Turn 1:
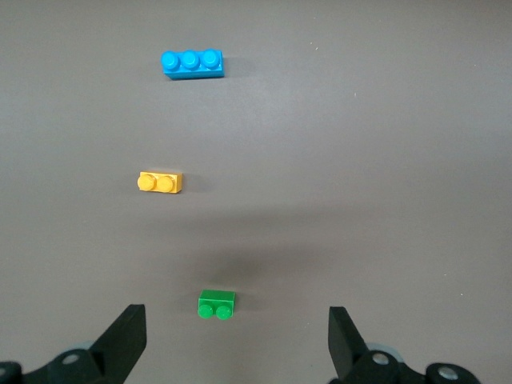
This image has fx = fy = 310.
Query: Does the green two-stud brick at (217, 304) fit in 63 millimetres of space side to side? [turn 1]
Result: yes
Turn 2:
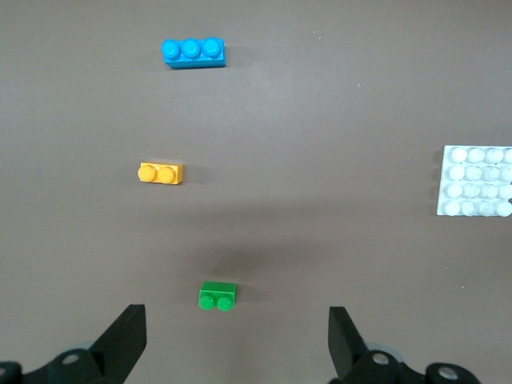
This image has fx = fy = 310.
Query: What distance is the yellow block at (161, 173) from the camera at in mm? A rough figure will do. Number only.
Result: 507
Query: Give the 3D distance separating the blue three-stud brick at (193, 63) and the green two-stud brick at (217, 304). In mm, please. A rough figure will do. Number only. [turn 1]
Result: 410
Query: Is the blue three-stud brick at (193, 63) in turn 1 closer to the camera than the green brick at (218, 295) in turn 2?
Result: yes
